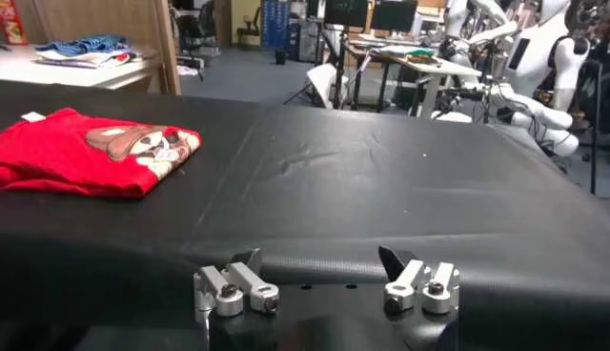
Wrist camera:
distance between the surface at (530, 44) and the surface at (144, 61) (m) = 1.905
camera depth of the surface at (428, 212) (m) = 0.441
the surface at (473, 224) distance to camera (m) = 0.421
closest to lens, the surface at (278, 220) or the surface at (148, 238) = surface at (148, 238)
the surface at (530, 44) camera distance (m) = 1.659
the surface at (117, 195) distance to camera (m) = 0.405
the surface at (144, 61) distance from lens (m) = 1.234
